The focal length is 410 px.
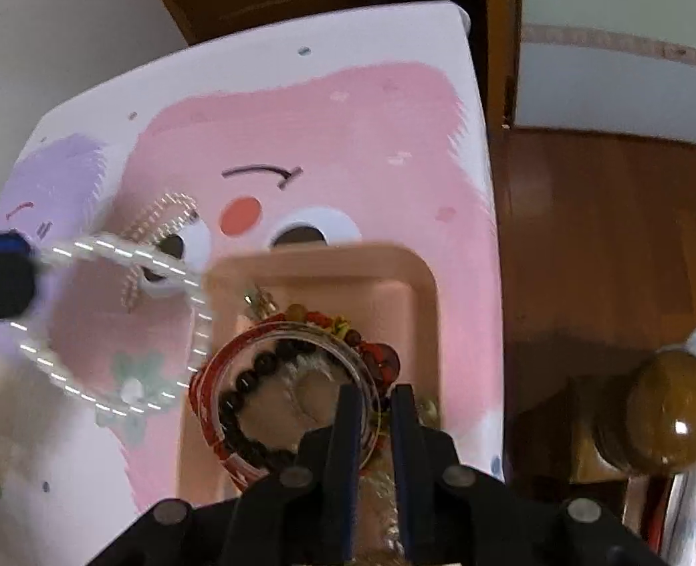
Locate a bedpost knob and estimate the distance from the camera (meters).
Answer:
(677, 411), 0.235 meters

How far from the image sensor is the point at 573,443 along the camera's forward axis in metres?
0.34

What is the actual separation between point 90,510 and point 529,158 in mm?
1182

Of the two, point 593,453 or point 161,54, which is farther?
point 161,54

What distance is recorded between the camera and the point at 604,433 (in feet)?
1.01

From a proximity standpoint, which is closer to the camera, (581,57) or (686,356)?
(686,356)

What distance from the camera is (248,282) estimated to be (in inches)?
9.57

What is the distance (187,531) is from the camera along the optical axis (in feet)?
0.21

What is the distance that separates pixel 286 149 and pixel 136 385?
0.684 ft

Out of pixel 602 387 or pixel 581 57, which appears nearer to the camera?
pixel 602 387

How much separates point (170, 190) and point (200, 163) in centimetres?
3.5

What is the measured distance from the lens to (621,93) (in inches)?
32.97

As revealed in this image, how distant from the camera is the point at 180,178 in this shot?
12.86 inches

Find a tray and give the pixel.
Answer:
(426, 298)

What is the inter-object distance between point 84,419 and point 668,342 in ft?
3.54

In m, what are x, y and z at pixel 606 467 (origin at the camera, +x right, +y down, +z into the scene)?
(0.251, 0.182, 0.313)

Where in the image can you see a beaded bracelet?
(246, 398)

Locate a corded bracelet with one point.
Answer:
[366, 351]

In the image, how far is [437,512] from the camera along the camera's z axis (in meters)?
0.07

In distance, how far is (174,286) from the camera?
0.28m

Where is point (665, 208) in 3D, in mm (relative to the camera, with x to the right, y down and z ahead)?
(873, -213, 869)
